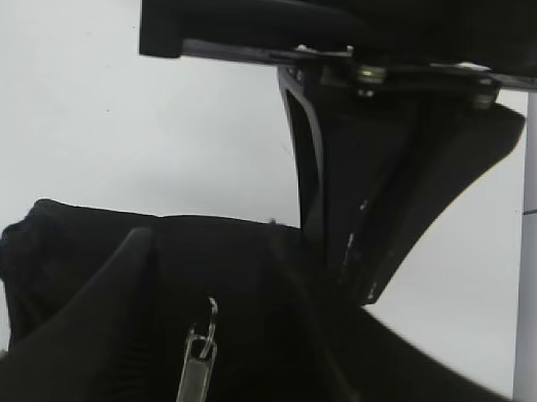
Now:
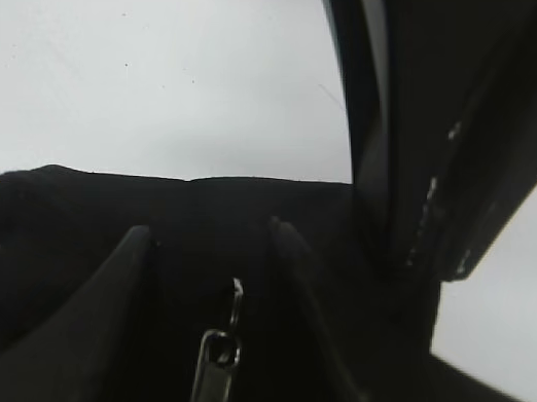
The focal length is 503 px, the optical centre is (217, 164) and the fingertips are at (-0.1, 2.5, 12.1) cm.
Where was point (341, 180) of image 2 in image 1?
[291, 225]
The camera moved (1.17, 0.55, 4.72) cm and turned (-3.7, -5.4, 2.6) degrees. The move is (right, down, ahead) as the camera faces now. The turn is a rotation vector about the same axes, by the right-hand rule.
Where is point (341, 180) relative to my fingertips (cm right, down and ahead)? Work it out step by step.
In image 1: (291, 225)
Lens distortion: small
Corrected for the turn = (291, 225) rotated by (3.7, 5.4, -2.6) degrees = (342, 189)
Shift in y = 189 - 180 = 9 px, too small to triangulate
Depth ≈ 35.2 cm
Right of the camera = (x - centre x) * depth / focal length = (341 - 217) * 35.2 / 503 = 8.7 cm
Down from the camera = (y - centre y) * depth / focal length = (180 - 164) * 35.2 / 503 = 1.1 cm
Offset = (right, down, depth) - fingertips = (8.7, 1.1, 35.2) - (-0.1, 2.5, 12.1) = (8.8, -1.4, 23.1) cm
Between the fingers? no
